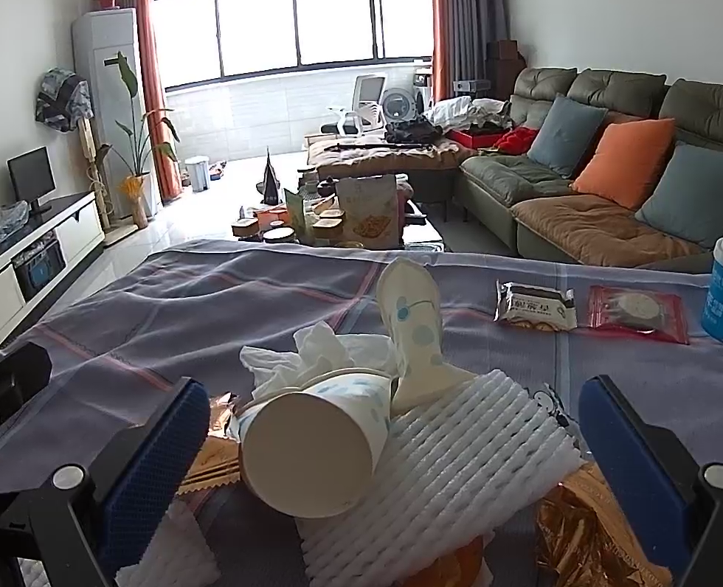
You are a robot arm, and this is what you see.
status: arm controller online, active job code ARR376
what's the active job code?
ARR376
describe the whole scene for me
a bright living room is seen from behind a table covered with a dark plaid cloth, with paper cups, white foam netting, crumpled tissue and shiny wrappers piled up between two blue gripper fingers. further back there's a cluttered low table, a sofa with colorful pillows and a big window. a tall plant and a small monitor are over on the left.
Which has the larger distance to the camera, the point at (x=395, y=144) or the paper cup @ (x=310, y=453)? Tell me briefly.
The point at (x=395, y=144) is the farther one.
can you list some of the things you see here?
paper cups, foam netting, foil wrappers, packaged snacks, sofa, pillows, plant, monitor
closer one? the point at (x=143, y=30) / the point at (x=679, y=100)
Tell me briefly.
the point at (x=679, y=100)
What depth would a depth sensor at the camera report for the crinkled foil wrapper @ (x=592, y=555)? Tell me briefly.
143 mm, roughly.
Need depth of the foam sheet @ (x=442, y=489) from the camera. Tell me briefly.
About 160 mm from the camera.
